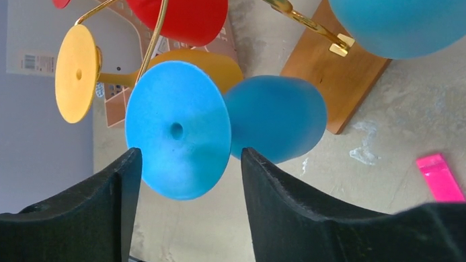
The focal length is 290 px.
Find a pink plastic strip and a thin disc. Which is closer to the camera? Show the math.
Pink plastic strip: pixel (441, 182), depth ~ 32.1 cm
Thin disc: pixel (76, 63), depth ~ 22.8 cm
Depths: 22.8 < 32.1
Closer to the camera: thin disc
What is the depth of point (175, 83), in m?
0.153
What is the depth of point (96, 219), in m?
0.080
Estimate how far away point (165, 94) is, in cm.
15.9
